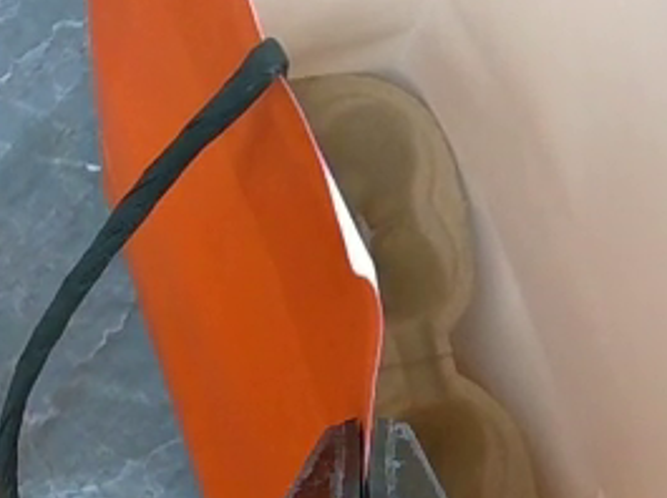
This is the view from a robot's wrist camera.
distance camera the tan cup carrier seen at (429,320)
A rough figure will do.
The camera is 342 mm from the tan cup carrier seen at (429,320).
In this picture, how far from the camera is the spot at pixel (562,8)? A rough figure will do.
Depth: 273 mm.
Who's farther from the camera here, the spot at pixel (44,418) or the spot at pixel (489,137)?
The spot at pixel (44,418), I'd say.
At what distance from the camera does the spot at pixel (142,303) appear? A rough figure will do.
383 mm.
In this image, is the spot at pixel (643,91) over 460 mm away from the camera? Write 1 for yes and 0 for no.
0
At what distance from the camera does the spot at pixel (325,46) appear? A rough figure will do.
Close to 341 mm.
